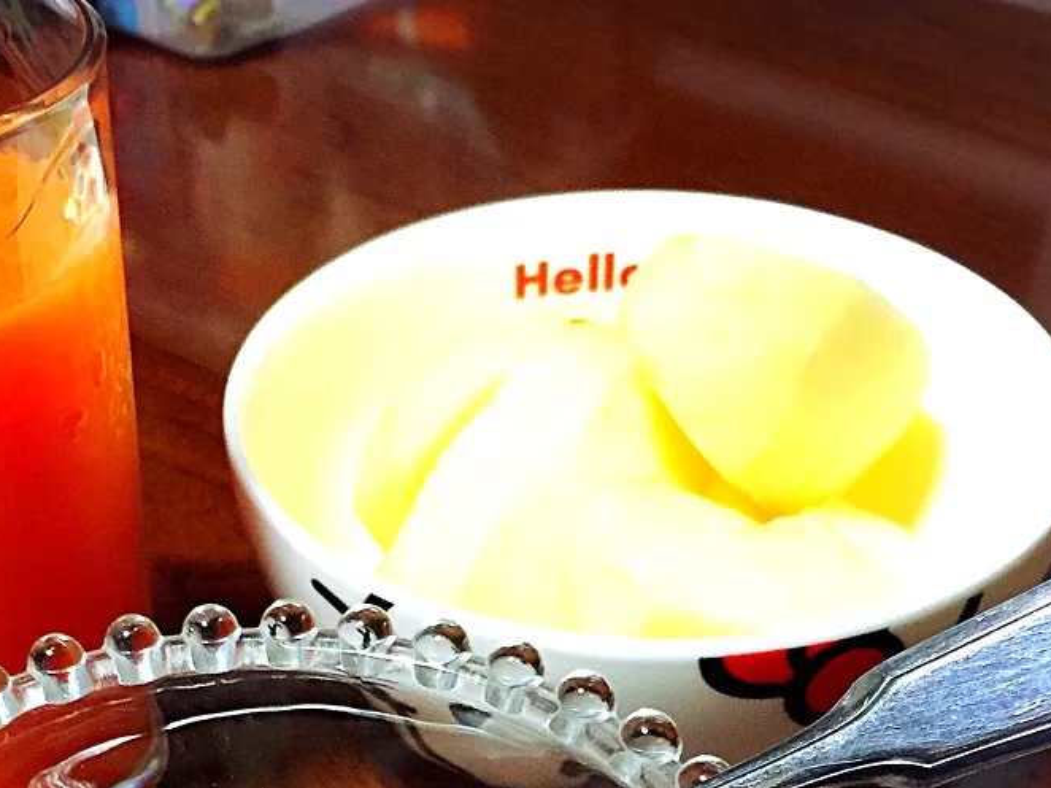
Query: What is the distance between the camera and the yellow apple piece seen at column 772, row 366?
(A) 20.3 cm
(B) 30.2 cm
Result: (B)
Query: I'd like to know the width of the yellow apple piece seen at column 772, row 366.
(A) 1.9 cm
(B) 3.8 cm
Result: (B)
